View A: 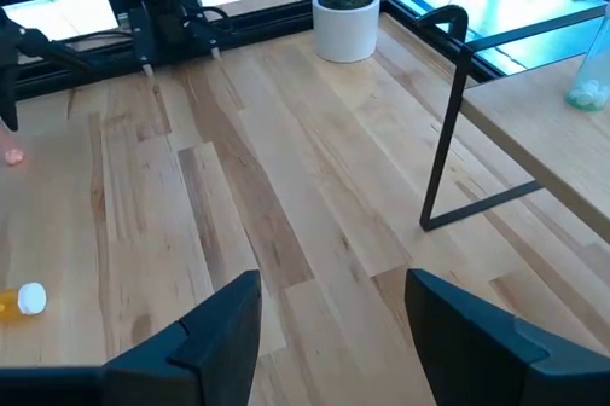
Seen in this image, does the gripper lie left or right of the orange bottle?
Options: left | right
right
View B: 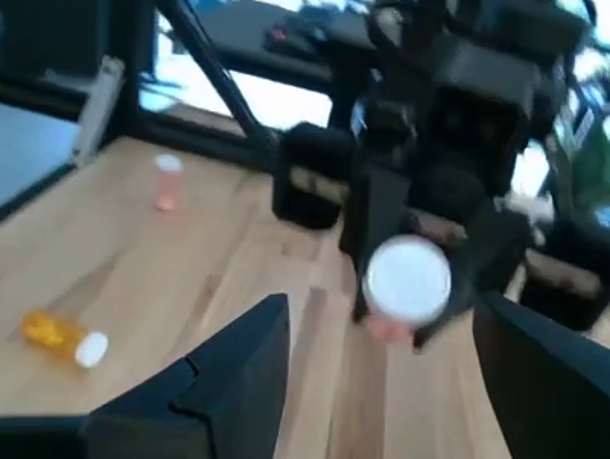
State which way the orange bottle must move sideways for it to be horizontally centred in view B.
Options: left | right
right
